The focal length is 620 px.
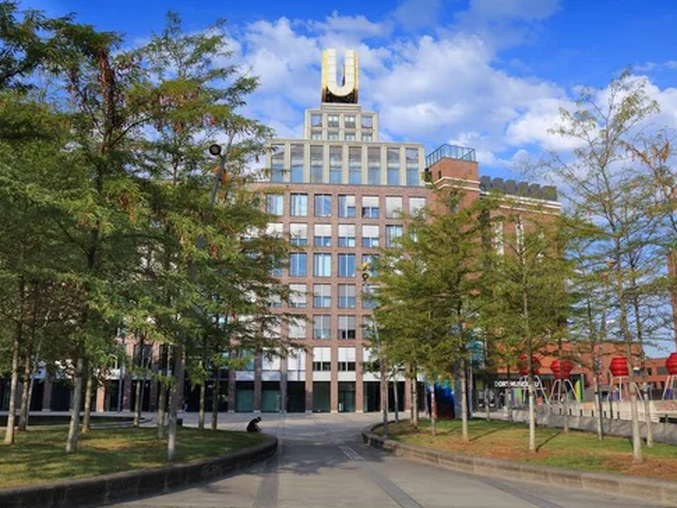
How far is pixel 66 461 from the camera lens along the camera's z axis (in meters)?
11.7

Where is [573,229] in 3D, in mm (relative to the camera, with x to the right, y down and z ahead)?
(6087, -634, 16071)

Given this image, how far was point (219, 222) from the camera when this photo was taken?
18897 millimetres

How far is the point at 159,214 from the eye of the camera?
1386cm

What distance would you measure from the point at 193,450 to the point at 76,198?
7.68 meters

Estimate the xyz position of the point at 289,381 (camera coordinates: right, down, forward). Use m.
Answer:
(-5.04, 13.21, 64.29)

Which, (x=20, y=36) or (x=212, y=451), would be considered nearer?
(x=20, y=36)

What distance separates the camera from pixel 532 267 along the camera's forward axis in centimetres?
1893

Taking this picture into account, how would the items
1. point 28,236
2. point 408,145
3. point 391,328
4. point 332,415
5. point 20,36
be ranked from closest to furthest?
point 20,36 < point 28,236 < point 391,328 < point 332,415 < point 408,145

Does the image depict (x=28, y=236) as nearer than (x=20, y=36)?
No

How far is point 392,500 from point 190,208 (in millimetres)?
8888

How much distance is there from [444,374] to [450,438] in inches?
90.9

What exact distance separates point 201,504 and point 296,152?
6426cm

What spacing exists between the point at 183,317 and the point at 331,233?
5359 centimetres

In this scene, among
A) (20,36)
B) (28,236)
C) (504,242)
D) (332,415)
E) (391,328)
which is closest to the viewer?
(20,36)

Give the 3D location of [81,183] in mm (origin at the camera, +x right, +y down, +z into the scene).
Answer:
(-5153, -1415, 12559)

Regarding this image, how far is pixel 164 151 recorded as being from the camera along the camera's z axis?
46.8ft

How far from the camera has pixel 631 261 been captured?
16.0 m

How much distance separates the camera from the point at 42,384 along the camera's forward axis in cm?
6244

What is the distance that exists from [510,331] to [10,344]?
16.0 metres

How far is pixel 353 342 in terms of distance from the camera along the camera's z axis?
65049 millimetres

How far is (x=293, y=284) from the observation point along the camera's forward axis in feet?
216
